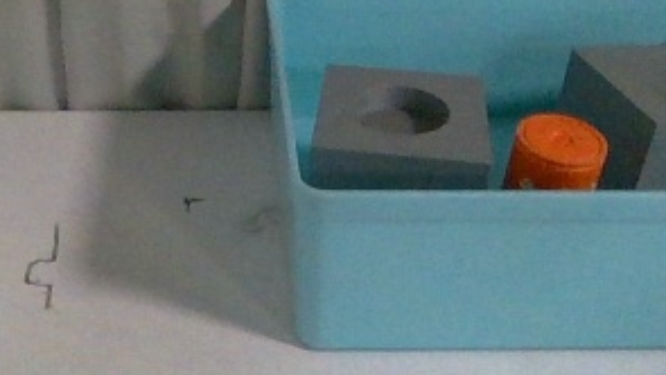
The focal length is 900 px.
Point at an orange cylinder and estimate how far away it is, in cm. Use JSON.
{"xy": [561, 152], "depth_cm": 45.2}
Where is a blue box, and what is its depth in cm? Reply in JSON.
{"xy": [405, 249], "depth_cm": 40.3}
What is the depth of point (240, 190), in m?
0.558
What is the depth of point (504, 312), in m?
0.429
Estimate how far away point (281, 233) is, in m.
0.524
